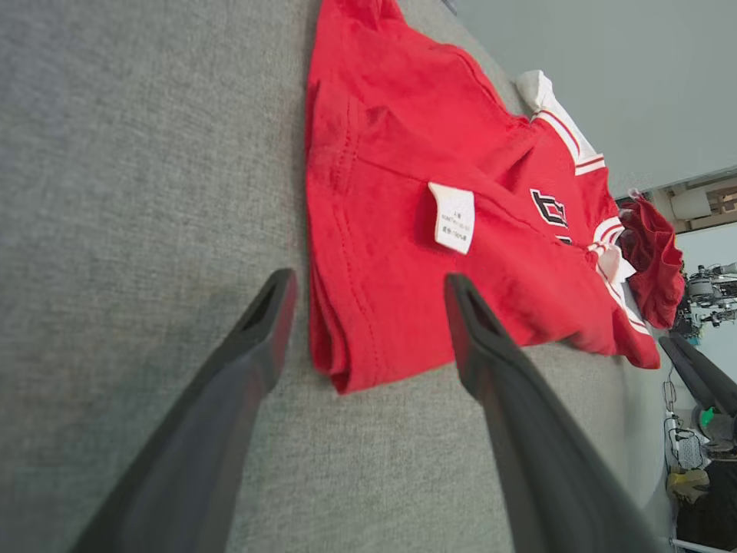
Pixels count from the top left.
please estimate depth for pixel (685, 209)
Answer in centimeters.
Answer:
Depth: 360.5 centimeters.
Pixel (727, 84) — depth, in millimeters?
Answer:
I'd say 689 millimeters.
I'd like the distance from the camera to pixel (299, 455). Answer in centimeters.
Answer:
It's about 12.5 centimeters away.
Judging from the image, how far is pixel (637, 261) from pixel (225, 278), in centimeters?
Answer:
Around 53.7 centimeters, point to point.
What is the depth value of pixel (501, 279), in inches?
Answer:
About 7.2 inches from the camera.
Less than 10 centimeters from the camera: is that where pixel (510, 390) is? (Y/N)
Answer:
Y.
